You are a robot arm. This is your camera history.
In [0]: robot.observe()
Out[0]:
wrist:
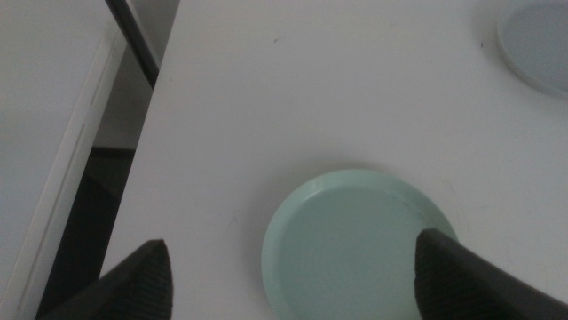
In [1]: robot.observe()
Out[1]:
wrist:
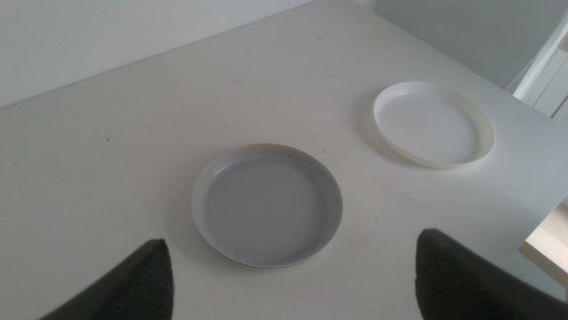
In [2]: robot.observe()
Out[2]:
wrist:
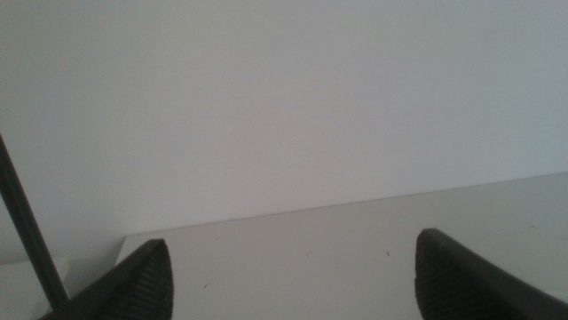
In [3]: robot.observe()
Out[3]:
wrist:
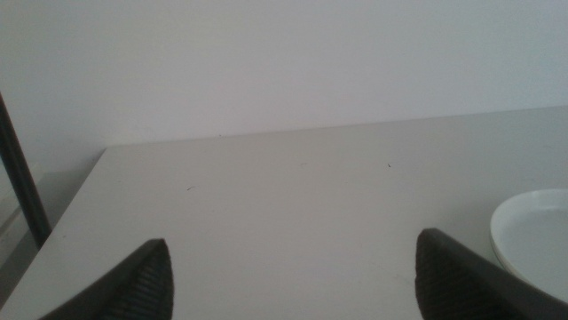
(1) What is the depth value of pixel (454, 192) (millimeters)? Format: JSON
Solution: {"estimate_mm": 461}
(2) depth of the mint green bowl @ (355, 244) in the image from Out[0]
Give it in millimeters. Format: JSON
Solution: {"estimate_mm": 382}
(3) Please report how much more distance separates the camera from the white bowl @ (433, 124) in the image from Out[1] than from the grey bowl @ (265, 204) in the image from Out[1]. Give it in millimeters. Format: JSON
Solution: {"estimate_mm": 137}
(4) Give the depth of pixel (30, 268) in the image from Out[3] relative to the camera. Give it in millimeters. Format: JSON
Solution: {"estimate_mm": 381}
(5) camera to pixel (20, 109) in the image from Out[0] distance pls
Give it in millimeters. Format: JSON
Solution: {"estimate_mm": 471}
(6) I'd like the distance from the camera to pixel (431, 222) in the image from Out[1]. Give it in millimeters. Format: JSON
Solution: {"estimate_mm": 505}
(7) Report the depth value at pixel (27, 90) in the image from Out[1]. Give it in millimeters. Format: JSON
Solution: {"estimate_mm": 598}
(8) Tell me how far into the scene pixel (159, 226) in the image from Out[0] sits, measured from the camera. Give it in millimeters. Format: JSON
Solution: {"estimate_mm": 401}
